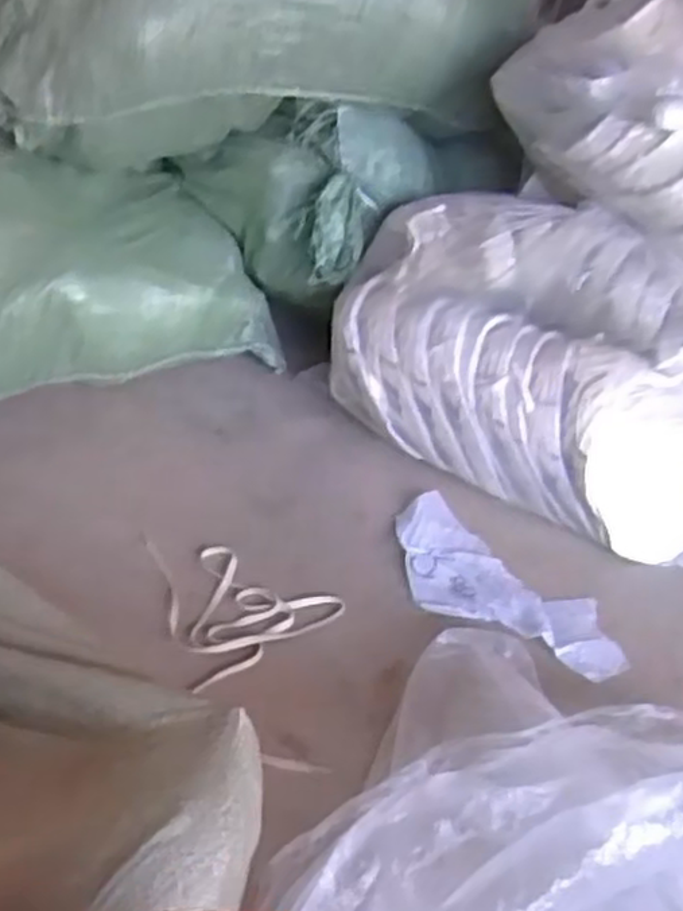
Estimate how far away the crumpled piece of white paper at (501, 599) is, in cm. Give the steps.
Endpoints: (395, 518), (622, 674)
Real span ≈ 28.6 cm
Span in the image = √((622 − 395)² + (674 − 518)²) = 275 px
Focal length ≈ 940 px
Distance from the camera = focal length × real span ÷ span in the image = 940 × 28.6 ÷ 275 = 97.8 cm
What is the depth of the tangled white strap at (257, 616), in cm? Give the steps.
Endpoints: (165, 614), (343, 614)
Real span ≈ 18.5 cm
Span in the image = 343 − 165 = 178 px
Distance from the camera = focal length × real span ÷ span in the image = 940 × 18.5 ÷ 178 = 97.7 cm
